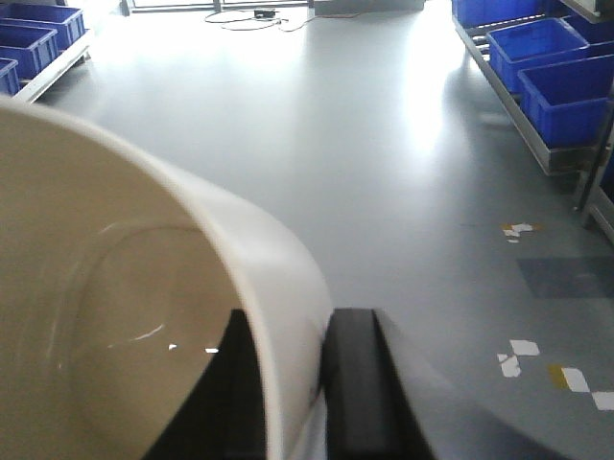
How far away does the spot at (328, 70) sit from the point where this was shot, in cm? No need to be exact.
290 centimetres
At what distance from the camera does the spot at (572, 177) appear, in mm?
1848 millimetres
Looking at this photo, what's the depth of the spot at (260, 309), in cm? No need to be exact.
8 centimetres
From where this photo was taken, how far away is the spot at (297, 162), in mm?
2080 millimetres
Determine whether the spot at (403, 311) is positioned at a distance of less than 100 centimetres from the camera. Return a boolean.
False
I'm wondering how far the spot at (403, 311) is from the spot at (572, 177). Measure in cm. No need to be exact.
97 centimetres
